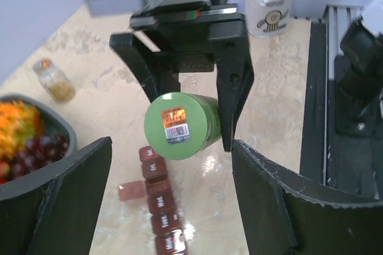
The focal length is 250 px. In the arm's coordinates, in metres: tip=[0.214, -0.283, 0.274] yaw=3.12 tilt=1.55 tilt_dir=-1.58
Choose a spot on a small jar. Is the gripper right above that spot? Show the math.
Small jar: at (54, 79)
Spot straight below the gripper: (202, 241)
Error right in the image ≈ -0.284 m
Error up in the image ≈ 0.289 m
Image right, in the arm's axes = (cos(yaw), sin(yaw)) = (cos(3.12), sin(3.12)) = (-1.000, 0.022)
Image up, in the arm's axes = (-sin(yaw), cos(yaw)) = (-0.022, -1.000)
Move = error right × image right + error up × image up = -0.284 × (-1.000, 0.022) + 0.289 × (-0.022, -1.000) = (0.278, -0.295) m
Goal = tip + move = (0.214, -0.283) + (0.278, -0.295) = (0.492, -0.578) m
Distance to move = √(0.278² + (-0.295)²) = 0.405 m
Lined up (within 0.02 m)? 0.405 ≥ 0.02, so no
